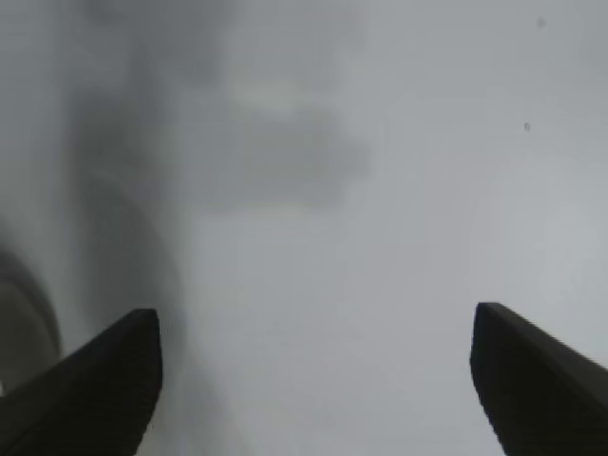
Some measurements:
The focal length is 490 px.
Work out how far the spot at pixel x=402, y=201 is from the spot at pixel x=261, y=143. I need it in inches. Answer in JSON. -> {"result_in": 4.9}
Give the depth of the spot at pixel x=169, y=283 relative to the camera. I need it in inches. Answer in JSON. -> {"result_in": 16.1}
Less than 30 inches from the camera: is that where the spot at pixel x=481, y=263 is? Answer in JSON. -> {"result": true}
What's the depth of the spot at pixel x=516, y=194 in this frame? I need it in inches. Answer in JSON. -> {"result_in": 14.1}
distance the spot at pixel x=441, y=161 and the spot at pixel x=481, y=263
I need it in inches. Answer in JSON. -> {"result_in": 3.2}
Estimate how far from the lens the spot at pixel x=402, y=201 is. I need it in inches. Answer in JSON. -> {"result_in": 14.8}
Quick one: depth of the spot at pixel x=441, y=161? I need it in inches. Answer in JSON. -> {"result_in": 14.5}
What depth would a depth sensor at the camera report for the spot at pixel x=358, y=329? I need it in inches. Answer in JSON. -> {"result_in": 14.9}
